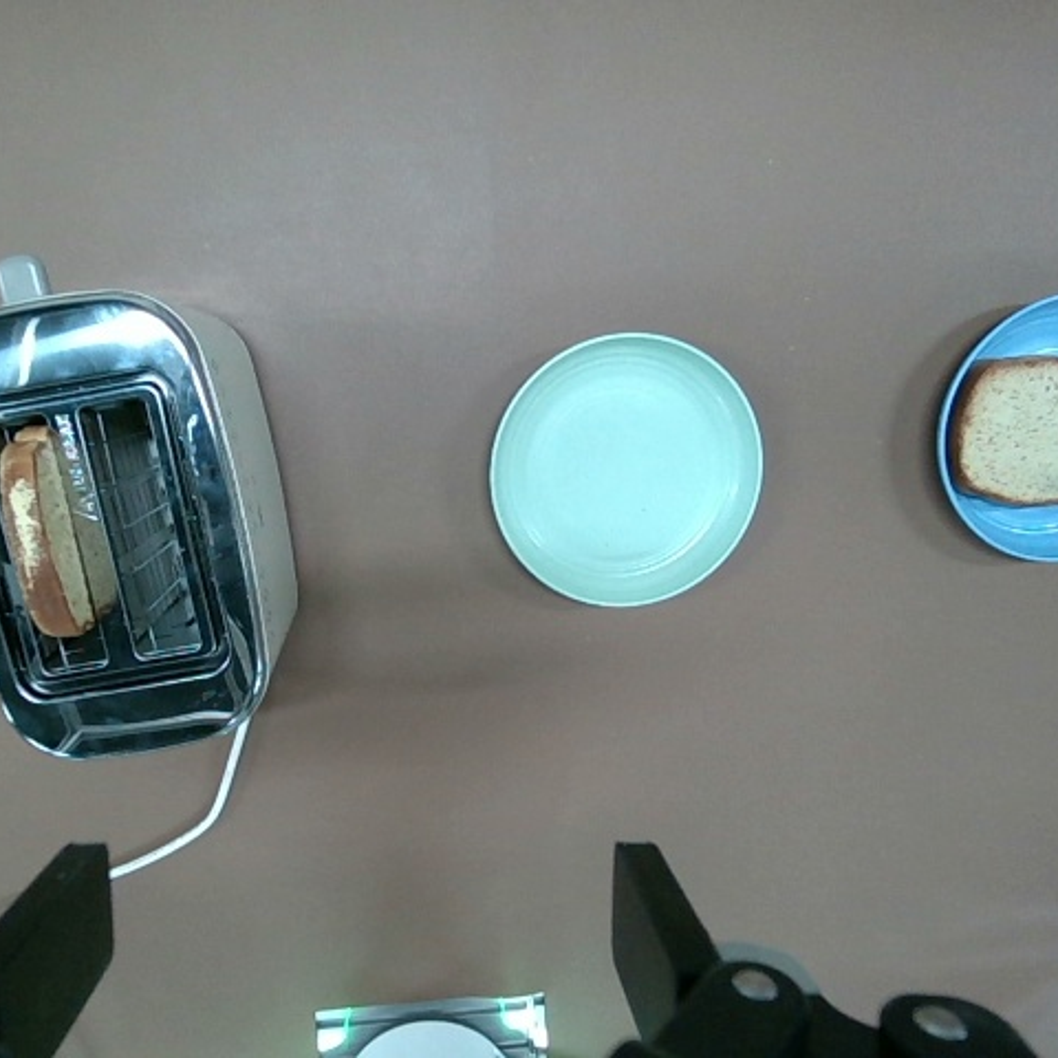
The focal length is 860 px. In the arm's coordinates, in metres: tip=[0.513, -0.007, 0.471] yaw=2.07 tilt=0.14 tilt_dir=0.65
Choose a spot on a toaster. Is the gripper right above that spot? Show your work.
Toaster: pixel (144, 391)
Spot straight below the gripper: (391, 477)
Error right in the image ≈ -0.122 m
Error up in the image ≈ 0.075 m
Image right, in the arm's axes = (cos(yaw), sin(yaw)) = (cos(2.07), sin(2.07)) = (-0.479, 0.878)
Image up, in the arm's axes = (-sin(yaw), cos(yaw)) = (-0.878, -0.479)
Move = error right × image right + error up × image up = -0.122 × (-0.479, 0.878) + 0.075 × (-0.878, -0.479) = (-0.007, -0.143) m
New position = tip + move = (0.513, -0.007) + (-0.007, -0.143) = (0.506, -0.150) m
Length of the move = √((-0.007)² + (-0.143)²) = 0.143 m
Lined up (within 0.02 m)? 0.143 ≥ 0.02, so no
